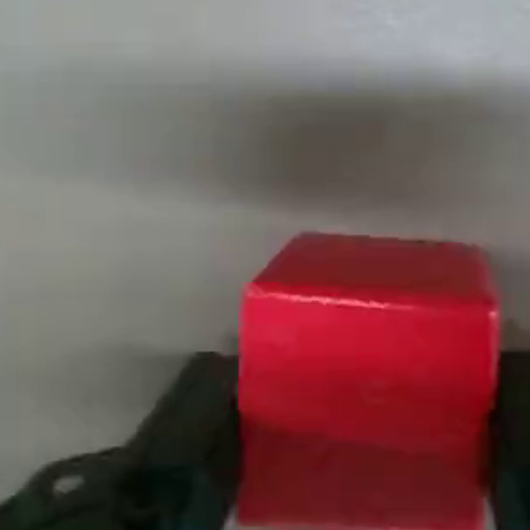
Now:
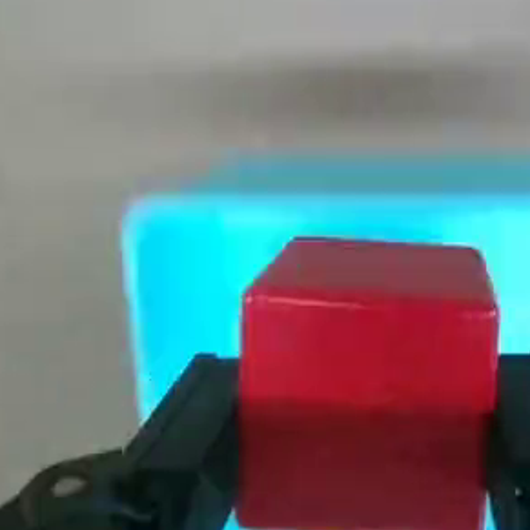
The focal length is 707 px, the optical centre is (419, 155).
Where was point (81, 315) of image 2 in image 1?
out of view
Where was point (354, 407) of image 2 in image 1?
moved
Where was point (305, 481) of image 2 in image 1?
moved
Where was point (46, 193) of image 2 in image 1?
out of view
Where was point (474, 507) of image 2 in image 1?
on the gripper
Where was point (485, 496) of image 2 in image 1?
on the gripper
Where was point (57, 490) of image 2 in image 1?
on the gripper
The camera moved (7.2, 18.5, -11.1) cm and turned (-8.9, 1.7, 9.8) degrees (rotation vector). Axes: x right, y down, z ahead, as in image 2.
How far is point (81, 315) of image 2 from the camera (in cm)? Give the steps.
Match in image 1: out of view, so can't triangulate
Estimated depth ≈ 35.0 cm
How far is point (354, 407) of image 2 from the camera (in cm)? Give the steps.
Match in image 1: it moved, so can't triangulate
Estimated depth ≈ 11.8 cm
